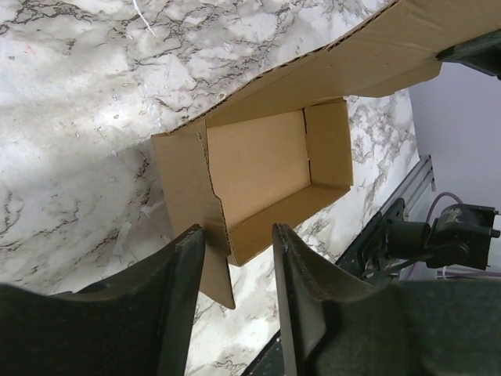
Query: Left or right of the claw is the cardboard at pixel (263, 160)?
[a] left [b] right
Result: b
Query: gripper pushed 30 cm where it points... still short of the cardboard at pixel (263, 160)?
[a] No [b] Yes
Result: a
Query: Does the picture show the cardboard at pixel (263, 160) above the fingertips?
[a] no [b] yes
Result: b
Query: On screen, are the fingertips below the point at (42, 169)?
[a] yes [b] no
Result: a
